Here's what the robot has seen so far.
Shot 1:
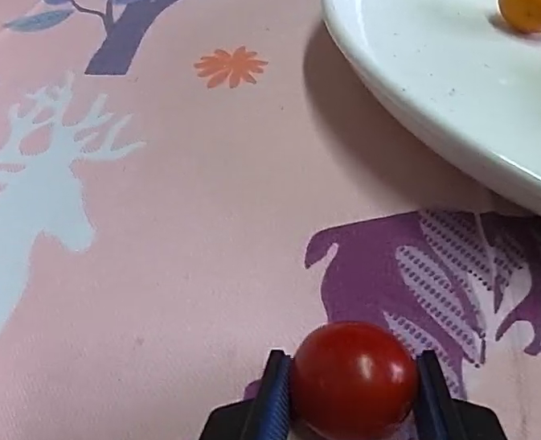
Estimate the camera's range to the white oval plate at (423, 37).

228 millimetres

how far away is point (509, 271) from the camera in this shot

148 millimetres

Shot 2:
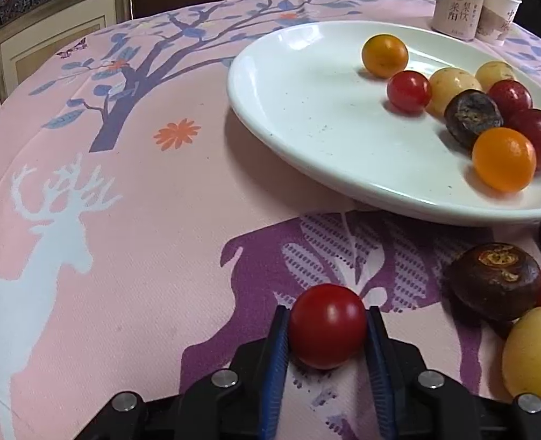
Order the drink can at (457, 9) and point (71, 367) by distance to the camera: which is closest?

point (71, 367)

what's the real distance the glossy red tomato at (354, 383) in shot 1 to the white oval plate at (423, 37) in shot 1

187 millimetres

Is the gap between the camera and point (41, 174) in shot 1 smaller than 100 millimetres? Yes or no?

no

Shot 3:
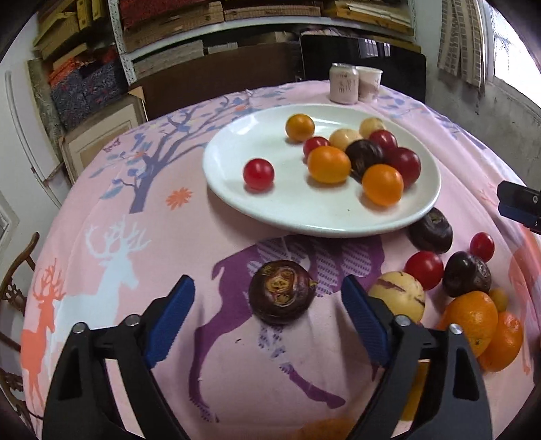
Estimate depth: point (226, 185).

182 millimetres

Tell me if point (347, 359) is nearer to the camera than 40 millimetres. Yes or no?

no

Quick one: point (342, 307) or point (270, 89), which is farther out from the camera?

point (270, 89)

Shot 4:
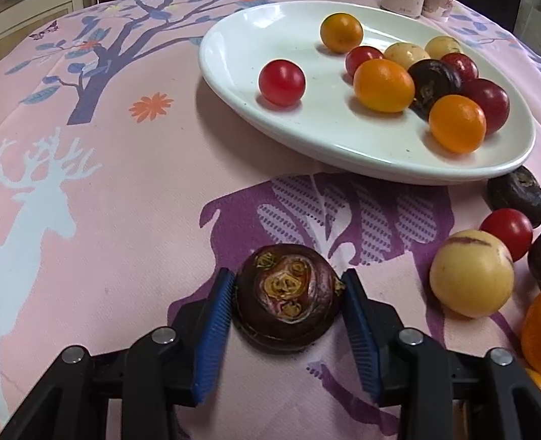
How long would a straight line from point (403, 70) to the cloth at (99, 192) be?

200 millimetres

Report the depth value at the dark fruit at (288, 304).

106 millimetres

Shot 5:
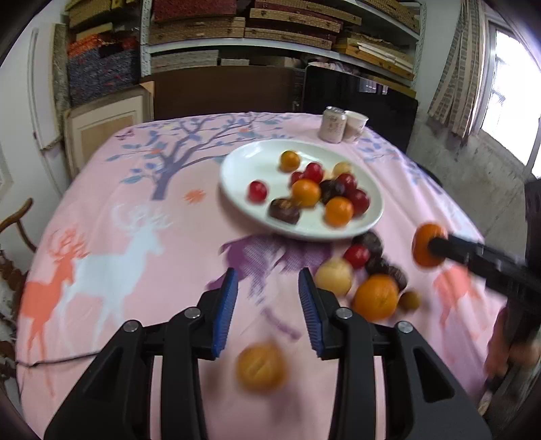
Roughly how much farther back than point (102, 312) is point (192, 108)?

838 millimetres

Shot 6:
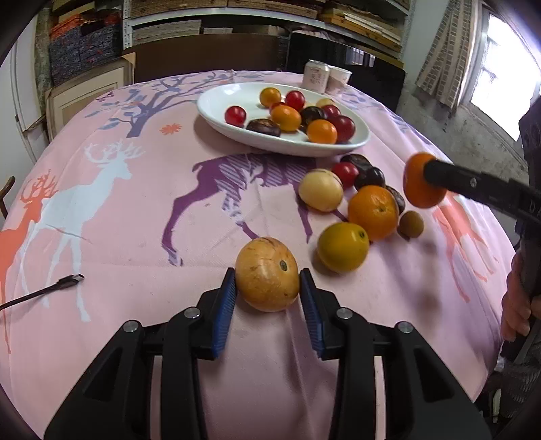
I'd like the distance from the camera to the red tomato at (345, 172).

199 millimetres

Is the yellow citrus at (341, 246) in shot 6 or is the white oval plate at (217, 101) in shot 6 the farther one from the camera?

the white oval plate

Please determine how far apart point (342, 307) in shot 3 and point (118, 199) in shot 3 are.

300 millimetres

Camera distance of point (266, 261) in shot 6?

109 millimetres

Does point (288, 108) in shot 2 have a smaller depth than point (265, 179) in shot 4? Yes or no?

no

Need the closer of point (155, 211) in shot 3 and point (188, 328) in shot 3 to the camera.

point (188, 328) in shot 3

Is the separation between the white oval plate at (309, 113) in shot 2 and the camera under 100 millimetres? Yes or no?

no

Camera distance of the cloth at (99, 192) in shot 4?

159 millimetres

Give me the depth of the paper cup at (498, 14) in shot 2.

320 millimetres

